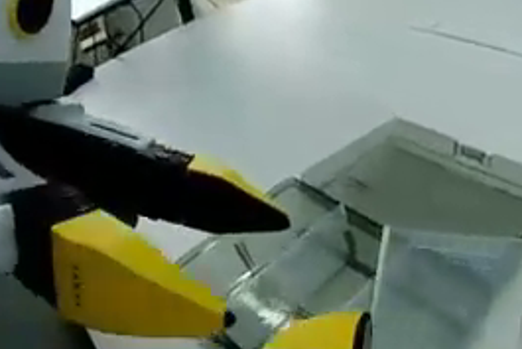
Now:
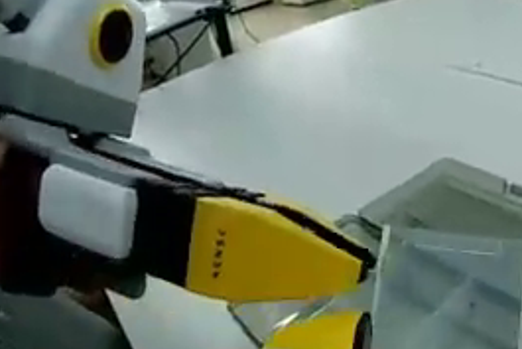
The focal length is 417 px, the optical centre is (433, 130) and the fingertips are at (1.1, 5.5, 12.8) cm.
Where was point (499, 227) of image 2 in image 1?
[446, 189]
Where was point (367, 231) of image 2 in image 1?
[307, 195]
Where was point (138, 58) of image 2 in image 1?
[62, 26]
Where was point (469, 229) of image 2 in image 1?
[414, 191]
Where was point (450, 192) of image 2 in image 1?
[397, 153]
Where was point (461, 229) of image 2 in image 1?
[406, 191]
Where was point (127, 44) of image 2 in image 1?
[47, 13]
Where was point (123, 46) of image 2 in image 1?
[43, 15]
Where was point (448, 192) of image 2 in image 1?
[395, 153]
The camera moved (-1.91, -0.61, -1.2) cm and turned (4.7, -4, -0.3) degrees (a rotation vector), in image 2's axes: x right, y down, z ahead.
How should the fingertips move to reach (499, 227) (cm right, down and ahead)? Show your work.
Same point in image 1: (446, 189)
Lens distortion: small
Corrected for the turn = (446, 189) rotated by (-4.7, 4, 0.3) degrees = (475, 225)
Disparity in x = 475 - 499 = -24 px
Pixels from centre = 475 - 433 = 42 px
Depth = (focal length × move right - pixels from centre × move ahead) / disparity = (417 × (-1.91) - 42 × (-1.2)) / (-24) = (-796.47 - (-50.4)) / (-24) = -746.07 / (-24) = 31.1 cm
Right of the camera ≈ 5.1 cm
Down from the camera ≈ 7.4 cm
From the fingertips = (right, down, depth) - fingertips = (5.1, 7.4, 31.1) - (1.1, 5.5, 12.8) = (4.0, 1.9, 18.3) cm
Between the fingers? no
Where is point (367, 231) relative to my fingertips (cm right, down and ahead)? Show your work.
Same point in image 1: (307, 195)
Lens distortion: too large to triangulate
Estimated depth ≈ 29.5 cm
Right of the camera ≈ -4.8 cm
Down from the camera ≈ 7.4 cm
From the fingertips = (right, down, depth) - fingertips = (-4.8, 7.4, 29.5) - (1.1, 5.5, 12.8) = (-5.9, 1.9, 16.7) cm
Between the fingers? no
